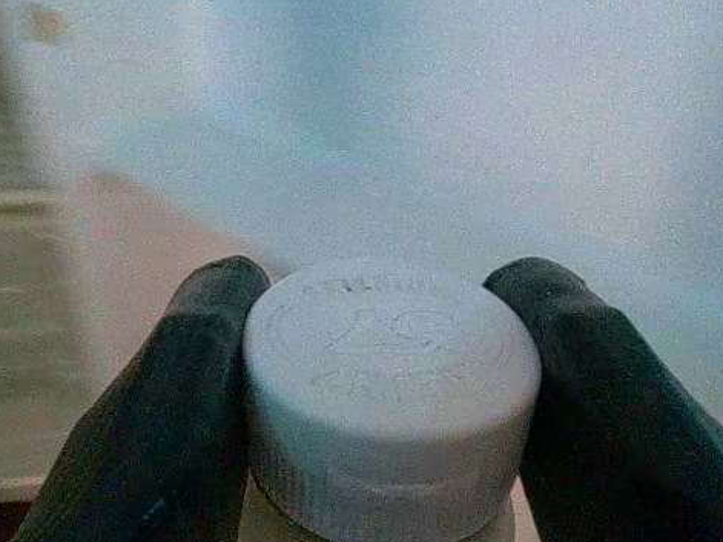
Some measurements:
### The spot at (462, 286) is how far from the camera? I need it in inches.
3.5 in

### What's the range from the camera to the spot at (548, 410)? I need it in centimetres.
7.4 cm

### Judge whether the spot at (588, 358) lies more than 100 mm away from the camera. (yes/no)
no

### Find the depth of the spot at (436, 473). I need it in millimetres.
69 mm

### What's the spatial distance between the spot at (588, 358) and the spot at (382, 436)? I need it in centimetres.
2.4 cm

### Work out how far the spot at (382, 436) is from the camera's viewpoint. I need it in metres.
0.066 m

